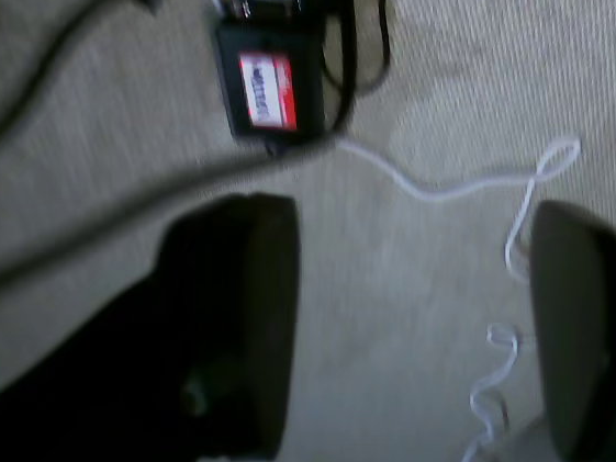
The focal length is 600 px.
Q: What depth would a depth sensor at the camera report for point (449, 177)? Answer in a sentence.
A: I'd say 0.645 m.
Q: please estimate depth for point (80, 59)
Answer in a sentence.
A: It's about 0.631 m away.
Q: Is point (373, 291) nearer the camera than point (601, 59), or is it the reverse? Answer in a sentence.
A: The nearer one is point (601, 59).
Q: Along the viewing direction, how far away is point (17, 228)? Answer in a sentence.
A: I'd say 0.807 m.
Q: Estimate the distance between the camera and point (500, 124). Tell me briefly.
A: 0.592 m from the camera.
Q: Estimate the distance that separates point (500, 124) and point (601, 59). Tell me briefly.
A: Just about 0.109 m.
